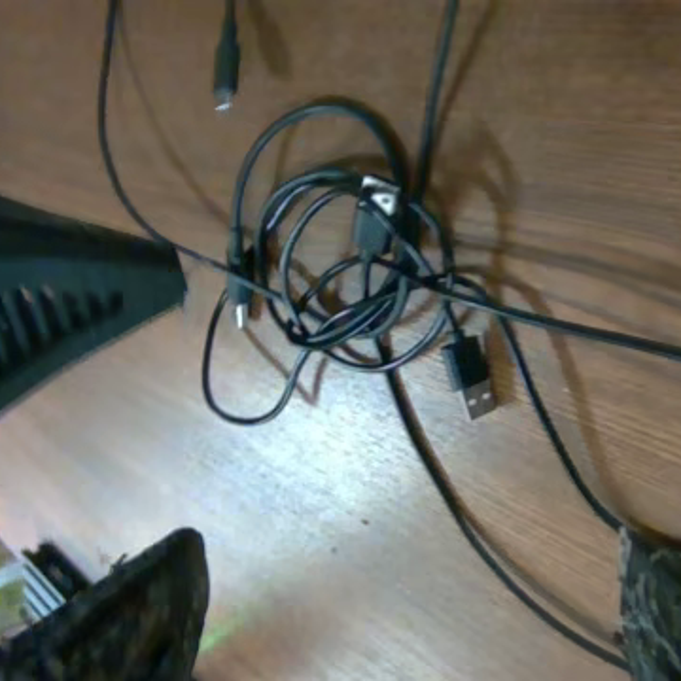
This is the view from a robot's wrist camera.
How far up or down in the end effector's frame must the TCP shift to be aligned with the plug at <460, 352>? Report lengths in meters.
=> You'd move 0.026 m down.
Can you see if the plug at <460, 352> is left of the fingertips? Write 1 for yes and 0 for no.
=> 0
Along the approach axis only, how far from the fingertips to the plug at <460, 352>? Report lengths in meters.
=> Something like 0.130 m.
